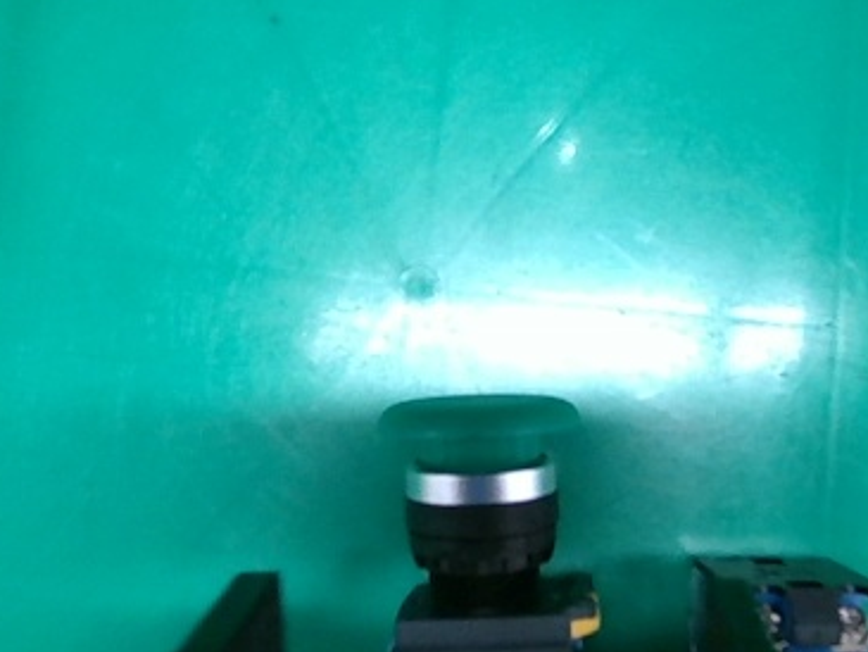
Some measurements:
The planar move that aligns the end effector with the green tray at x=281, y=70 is five centimetres to the left and ten centimetres up.
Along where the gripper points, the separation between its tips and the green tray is six centimetres.
